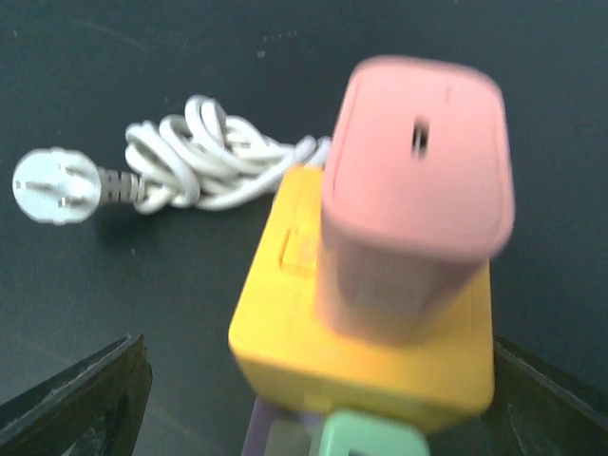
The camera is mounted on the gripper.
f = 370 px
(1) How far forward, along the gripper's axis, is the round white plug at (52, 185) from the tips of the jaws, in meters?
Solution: ~0.081 m.
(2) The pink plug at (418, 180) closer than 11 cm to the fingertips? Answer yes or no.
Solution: Yes.
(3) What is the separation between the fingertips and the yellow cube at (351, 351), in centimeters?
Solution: ~2.0 cm.
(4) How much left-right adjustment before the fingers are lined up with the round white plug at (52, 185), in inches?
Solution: 4.5 in to the left.
